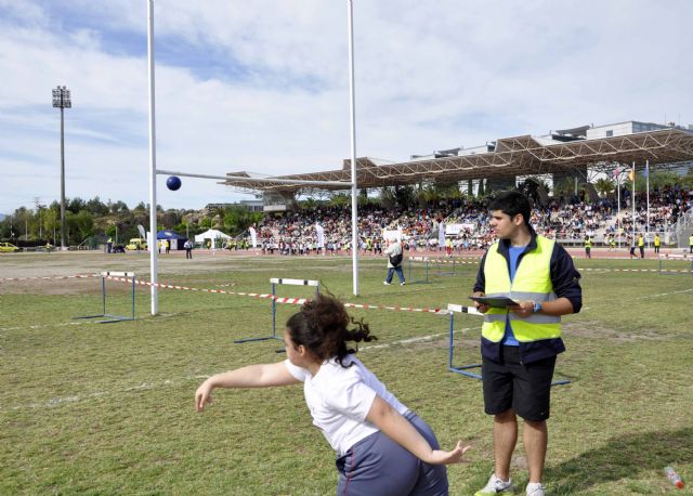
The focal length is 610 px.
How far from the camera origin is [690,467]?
4.43m

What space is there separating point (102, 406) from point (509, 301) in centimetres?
437

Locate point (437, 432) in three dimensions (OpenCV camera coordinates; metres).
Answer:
(0.78, 1.58, 5.20)

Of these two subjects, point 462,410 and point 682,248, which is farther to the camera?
point 682,248

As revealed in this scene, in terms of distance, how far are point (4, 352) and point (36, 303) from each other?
7.45 m

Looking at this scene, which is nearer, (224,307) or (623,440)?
(623,440)

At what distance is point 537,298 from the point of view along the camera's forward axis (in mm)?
3891

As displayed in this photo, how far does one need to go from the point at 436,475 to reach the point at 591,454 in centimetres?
278

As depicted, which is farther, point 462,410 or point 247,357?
point 247,357

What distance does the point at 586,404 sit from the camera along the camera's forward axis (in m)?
6.05

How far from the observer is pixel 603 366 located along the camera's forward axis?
25.3 ft

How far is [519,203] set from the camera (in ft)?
12.9

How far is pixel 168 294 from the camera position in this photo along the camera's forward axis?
1809 cm

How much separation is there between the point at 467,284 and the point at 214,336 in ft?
40.3

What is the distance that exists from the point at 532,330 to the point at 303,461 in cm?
200

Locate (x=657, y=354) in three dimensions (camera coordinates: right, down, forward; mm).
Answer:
(4265, 1461, 8352)

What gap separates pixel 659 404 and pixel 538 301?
3075 millimetres

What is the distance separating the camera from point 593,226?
51594mm

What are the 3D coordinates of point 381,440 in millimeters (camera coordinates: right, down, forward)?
(140, 763, 2420)

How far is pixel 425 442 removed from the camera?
2.37 meters

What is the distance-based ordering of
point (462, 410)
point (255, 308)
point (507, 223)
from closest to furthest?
1. point (507, 223)
2. point (462, 410)
3. point (255, 308)

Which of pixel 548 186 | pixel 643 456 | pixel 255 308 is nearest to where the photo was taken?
pixel 643 456

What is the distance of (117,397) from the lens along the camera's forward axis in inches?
252
